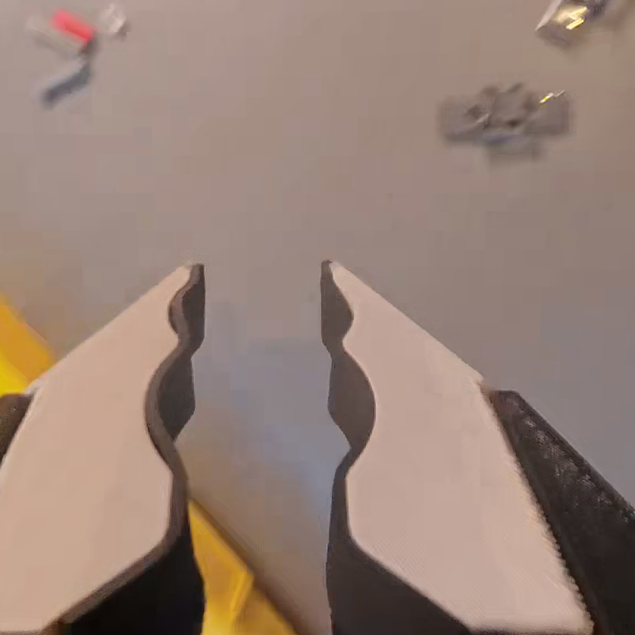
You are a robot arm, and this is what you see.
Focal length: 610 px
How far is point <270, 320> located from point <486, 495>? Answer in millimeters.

154 mm

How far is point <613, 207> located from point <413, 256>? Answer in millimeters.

63 mm

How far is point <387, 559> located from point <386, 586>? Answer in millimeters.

3 mm

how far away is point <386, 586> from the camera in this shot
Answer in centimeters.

6.9 cm

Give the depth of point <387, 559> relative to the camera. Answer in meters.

0.070 m

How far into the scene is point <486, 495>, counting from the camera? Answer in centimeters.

8.0 cm

